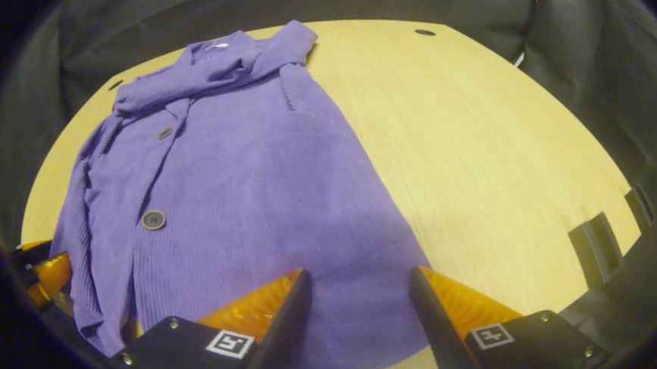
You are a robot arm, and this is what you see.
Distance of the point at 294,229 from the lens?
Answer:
16cm
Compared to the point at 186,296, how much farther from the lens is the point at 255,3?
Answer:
32cm
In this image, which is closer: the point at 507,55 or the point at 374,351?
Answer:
the point at 374,351
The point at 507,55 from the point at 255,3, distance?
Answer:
77cm
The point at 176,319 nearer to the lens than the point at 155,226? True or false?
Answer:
true
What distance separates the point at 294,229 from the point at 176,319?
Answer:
10cm
